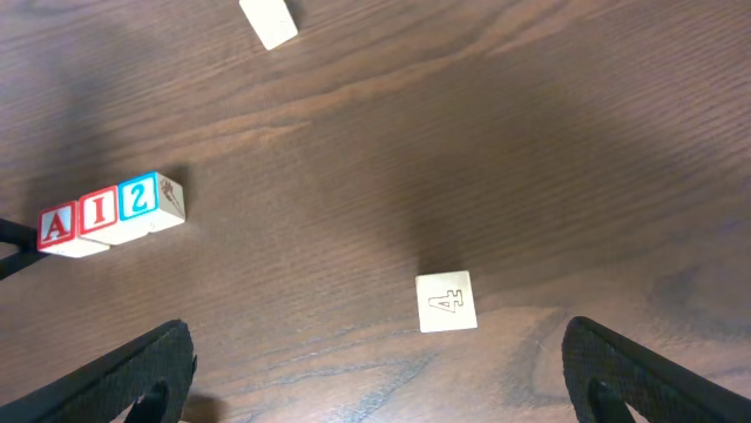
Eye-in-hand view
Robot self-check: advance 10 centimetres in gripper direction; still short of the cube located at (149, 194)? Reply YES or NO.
YES.
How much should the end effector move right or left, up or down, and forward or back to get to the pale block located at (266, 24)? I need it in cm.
Left 8.4 centimetres / up 8.0 centimetres / forward 25.6 centimetres.
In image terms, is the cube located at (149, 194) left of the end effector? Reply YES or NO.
YES.
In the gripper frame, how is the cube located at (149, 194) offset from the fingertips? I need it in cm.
Left 15.1 centimetres / down 2.6 centimetres / forward 16.4 centimetres.
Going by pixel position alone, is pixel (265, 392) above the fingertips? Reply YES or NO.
NO.
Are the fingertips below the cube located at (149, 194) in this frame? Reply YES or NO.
YES.
